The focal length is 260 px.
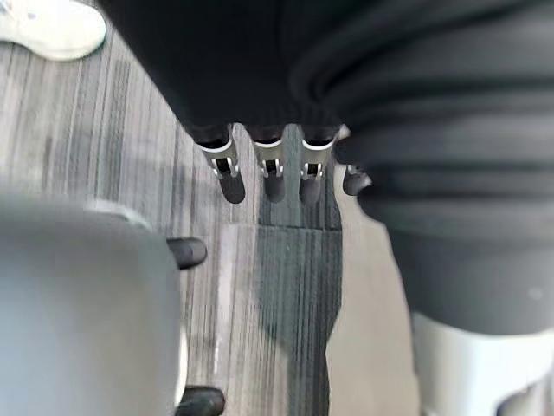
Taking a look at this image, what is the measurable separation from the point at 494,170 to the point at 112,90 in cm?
65.0

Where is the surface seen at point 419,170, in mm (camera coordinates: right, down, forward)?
(29, -10, 56)

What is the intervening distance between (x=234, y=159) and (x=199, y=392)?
0.526 meters

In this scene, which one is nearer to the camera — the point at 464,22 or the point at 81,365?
the point at 464,22

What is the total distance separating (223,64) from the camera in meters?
0.067

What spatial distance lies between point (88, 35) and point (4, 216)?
21.77 inches

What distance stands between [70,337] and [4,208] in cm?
8.5

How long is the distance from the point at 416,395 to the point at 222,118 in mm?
273

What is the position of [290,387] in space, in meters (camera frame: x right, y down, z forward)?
(0.012, 0.355, 0.544)

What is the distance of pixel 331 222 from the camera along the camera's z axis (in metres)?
0.593

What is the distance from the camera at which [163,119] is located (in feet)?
1.754

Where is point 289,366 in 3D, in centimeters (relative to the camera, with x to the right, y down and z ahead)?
(1.1, 31.2, 54.8)

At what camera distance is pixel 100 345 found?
156 millimetres

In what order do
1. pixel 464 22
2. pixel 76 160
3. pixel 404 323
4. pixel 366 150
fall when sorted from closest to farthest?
pixel 464 22
pixel 366 150
pixel 404 323
pixel 76 160

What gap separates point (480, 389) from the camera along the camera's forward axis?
0.062 meters

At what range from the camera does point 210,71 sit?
0.228ft

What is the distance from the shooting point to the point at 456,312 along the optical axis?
61 millimetres

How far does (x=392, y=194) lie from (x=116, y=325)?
7.34 inches

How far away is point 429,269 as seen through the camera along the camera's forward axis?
6.3cm

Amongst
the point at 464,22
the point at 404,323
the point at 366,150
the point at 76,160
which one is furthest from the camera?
the point at 76,160

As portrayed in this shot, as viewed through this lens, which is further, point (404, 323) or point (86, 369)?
point (404, 323)

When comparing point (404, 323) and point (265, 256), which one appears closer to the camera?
point (404, 323)

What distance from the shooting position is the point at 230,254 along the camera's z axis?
544 mm
